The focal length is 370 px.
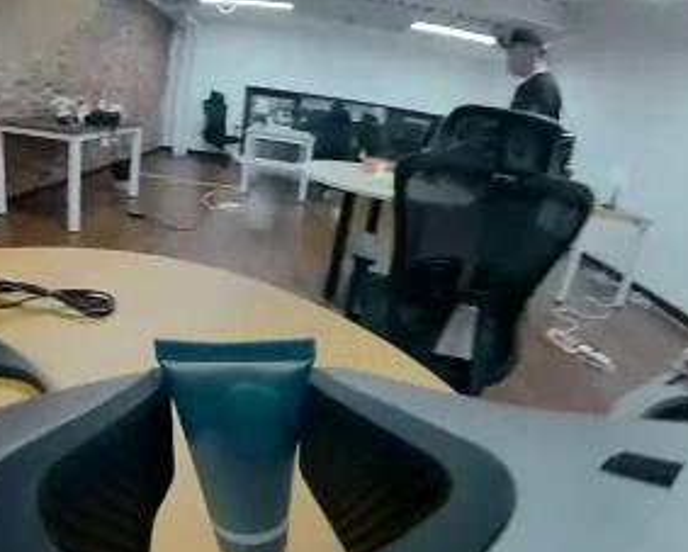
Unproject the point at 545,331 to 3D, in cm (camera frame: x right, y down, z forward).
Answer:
(143.0, 43.1, 268.2)

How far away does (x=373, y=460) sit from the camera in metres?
0.087

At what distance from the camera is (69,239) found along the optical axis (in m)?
2.021

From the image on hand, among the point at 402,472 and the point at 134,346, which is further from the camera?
the point at 134,346

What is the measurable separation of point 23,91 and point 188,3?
10.403 feet

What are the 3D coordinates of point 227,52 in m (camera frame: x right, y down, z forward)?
(-1.496, -3.103, 4.287)

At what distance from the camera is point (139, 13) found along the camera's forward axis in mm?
3447

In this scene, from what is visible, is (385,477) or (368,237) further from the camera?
(368,237)

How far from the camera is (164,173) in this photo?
4.115 m

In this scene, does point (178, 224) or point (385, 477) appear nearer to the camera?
point (385, 477)

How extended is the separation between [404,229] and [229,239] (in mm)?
2128

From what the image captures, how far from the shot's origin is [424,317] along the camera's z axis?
3.745 feet

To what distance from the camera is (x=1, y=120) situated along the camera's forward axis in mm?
1742

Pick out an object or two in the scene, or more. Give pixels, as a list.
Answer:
- teal tube (244, 448)

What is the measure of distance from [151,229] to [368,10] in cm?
418.6

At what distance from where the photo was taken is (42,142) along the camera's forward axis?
7.655 ft

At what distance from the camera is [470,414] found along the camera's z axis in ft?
0.293

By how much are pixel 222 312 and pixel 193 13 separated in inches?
211.76
